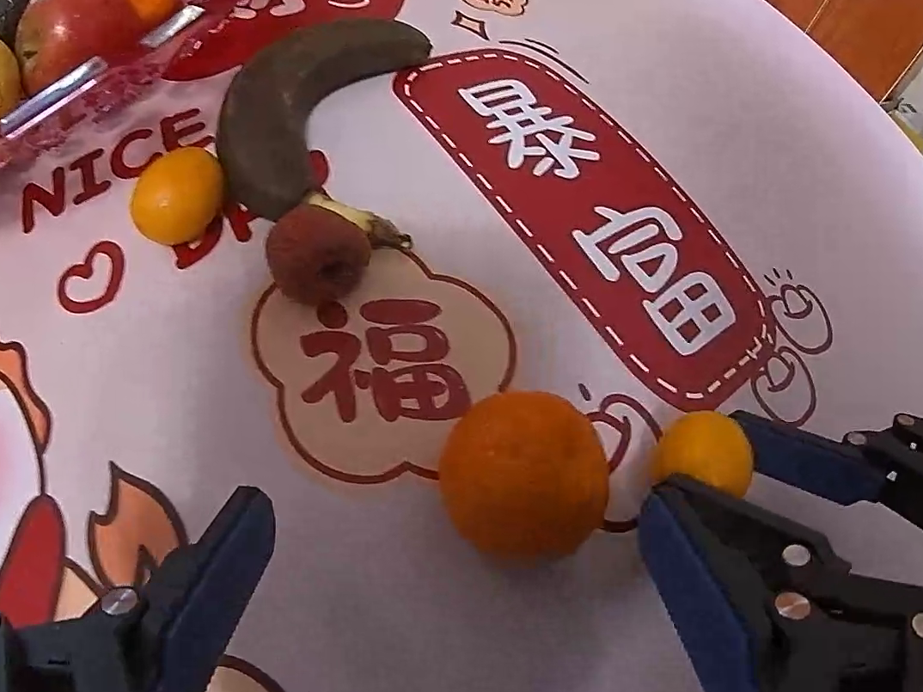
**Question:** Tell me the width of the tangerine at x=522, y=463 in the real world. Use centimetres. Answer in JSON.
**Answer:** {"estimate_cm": 4}

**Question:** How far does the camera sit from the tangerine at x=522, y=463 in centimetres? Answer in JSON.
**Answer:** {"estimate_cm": 12}

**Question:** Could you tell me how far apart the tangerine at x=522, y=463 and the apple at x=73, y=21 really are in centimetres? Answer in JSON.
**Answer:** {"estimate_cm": 23}

